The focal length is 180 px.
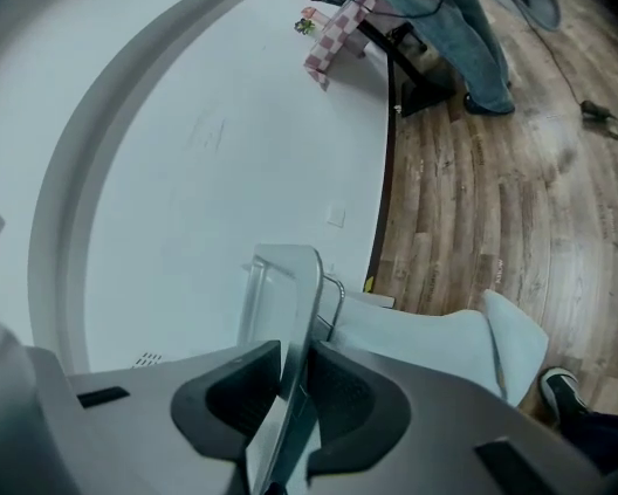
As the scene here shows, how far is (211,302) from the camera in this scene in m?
0.56

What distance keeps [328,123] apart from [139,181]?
0.83 m

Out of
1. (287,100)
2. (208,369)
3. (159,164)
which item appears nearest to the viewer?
(208,369)

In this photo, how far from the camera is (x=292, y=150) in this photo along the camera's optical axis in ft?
2.23

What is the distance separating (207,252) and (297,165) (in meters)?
0.49

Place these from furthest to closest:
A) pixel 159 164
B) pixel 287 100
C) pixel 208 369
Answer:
pixel 287 100 > pixel 159 164 > pixel 208 369

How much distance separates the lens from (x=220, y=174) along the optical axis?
0.57 metres

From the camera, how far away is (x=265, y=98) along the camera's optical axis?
621 millimetres

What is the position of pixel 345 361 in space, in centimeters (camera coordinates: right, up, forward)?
(1.8, -5.3, 7.4)

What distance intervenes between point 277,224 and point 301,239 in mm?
112

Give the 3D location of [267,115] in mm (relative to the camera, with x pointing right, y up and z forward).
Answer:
(-165, 551, 629)

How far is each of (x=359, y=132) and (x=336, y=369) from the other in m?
1.06

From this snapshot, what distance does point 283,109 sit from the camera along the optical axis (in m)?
0.66

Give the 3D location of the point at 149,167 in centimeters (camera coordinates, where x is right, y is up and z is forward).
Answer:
(-55.3, 28.6, 45.6)

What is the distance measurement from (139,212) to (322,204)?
699 millimetres

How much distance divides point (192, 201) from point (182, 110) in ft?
1.24

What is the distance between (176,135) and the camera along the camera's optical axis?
1.605 ft

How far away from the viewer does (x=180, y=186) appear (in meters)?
0.52

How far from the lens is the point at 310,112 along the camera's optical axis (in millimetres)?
714

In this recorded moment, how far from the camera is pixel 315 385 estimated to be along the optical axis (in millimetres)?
89

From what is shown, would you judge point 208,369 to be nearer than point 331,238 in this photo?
Yes

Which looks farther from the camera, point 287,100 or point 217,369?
point 287,100
